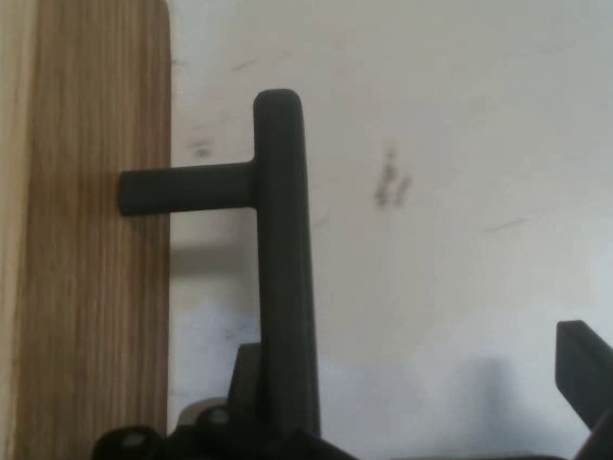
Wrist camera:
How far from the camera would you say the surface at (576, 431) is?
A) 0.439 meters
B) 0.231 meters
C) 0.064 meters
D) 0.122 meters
B)
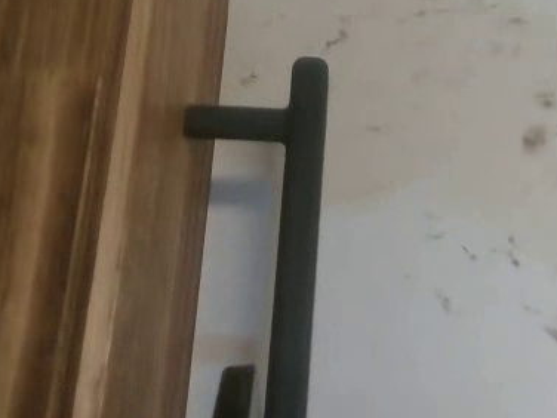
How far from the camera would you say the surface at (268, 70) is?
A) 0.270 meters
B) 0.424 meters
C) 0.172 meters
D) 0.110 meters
B)
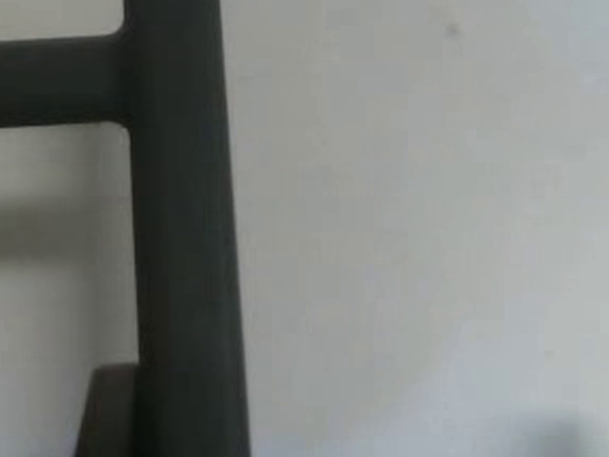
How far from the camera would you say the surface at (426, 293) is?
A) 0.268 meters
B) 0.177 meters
A)
